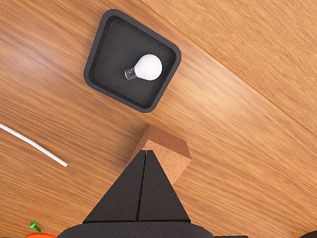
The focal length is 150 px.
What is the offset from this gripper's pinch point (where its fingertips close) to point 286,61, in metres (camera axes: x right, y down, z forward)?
(0.787, -0.388, 0.759)

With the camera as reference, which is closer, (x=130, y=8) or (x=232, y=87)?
(x=130, y=8)

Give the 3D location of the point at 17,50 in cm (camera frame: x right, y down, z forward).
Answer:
(-16.4, -7.9, 17.5)

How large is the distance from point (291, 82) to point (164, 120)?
3.787 ft

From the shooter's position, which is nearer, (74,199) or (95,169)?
(95,169)

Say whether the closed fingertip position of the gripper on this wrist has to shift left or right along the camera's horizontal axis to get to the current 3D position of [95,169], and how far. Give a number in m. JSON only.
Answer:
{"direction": "left", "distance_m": 0.090}

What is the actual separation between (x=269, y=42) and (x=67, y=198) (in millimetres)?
1170

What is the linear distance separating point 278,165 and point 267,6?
969mm

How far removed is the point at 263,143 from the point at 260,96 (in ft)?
0.249

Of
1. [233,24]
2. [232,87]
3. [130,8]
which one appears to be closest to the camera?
[130,8]

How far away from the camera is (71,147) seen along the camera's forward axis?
226 mm

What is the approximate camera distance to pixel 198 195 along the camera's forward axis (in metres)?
0.265

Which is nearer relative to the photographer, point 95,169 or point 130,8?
point 130,8

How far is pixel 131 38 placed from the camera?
0.167 meters

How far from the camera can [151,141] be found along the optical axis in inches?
6.76

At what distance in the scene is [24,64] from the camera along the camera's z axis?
0.594 ft

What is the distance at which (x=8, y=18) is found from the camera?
0.163 meters

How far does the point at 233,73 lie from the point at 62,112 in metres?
0.228

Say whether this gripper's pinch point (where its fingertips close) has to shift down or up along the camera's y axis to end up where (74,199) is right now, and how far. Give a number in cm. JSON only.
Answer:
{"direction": "down", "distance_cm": 10.7}

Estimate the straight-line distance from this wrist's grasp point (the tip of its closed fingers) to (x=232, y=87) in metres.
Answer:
0.137

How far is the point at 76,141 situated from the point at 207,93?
0.199 meters

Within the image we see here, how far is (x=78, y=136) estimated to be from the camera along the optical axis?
219 mm

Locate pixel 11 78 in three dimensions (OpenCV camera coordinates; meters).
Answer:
(-0.183, -0.050, 0.187)

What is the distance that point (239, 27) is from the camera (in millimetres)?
844

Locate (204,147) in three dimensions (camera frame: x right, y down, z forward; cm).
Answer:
(6.9, 4.3, 22.6)

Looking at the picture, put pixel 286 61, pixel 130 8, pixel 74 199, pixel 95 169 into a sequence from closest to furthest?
pixel 130 8 → pixel 95 169 → pixel 74 199 → pixel 286 61

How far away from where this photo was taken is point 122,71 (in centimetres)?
18.1
